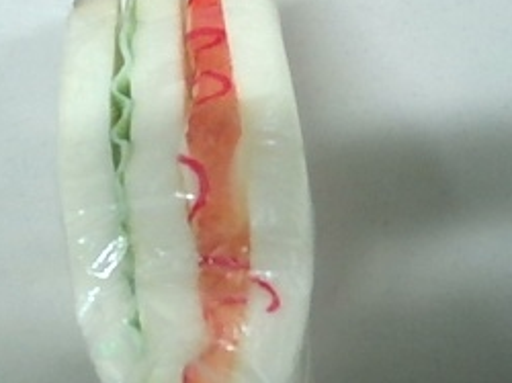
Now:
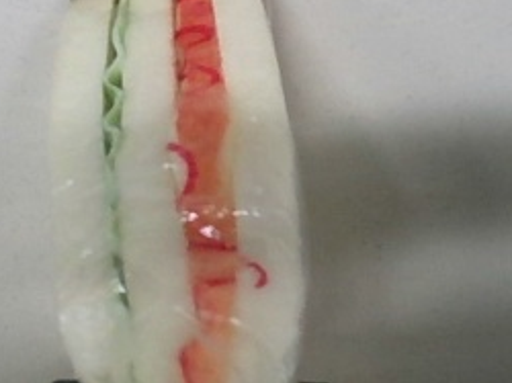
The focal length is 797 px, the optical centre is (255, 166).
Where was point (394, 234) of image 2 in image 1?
[400, 213]
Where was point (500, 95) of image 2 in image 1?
[493, 93]
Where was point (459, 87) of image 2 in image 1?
[458, 85]
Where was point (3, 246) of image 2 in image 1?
[57, 221]
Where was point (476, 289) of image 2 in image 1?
[470, 262]
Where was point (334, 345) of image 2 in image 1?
[347, 309]
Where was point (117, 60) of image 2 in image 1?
moved
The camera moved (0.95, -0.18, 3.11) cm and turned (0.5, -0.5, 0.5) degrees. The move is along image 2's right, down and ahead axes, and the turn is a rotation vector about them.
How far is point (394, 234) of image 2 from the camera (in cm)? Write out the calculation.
Match in image 1: (400, 213)
Lens distortion: small
Corrected for the turn = (400, 213) rotated by (-0.5, 0.5, -0.5) degrees = (408, 219)
Disparity in y = 219 - 234 = -15 px
Pixels from centre = 219 - 166 = 53 px
Depth = (focal length × move down - pixels from centre × move ahead) / disparity = (797 × (-0.18) - 53 × 3.11) / (-15) = (-143.46 - 164.83) / (-15) = -308.29 / (-15) = 20.6 cm
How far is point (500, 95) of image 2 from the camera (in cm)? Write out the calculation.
Match in image 1: (493, 93)
Lens distortion: small
Corrected for the turn = (493, 93) rotated by (-0.5, 0.5, -0.5) degrees = (500, 98)
Disparity in y = 98 - 95 = 3 px, too small to triangulate
Depth by eye ≈ 20.2 cm
